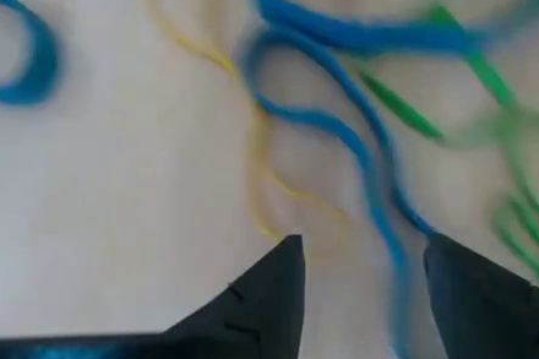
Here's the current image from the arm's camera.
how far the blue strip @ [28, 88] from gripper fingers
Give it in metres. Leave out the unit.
0.160
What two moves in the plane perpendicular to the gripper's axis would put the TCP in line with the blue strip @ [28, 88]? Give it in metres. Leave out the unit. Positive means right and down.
(-0.137, -0.038)
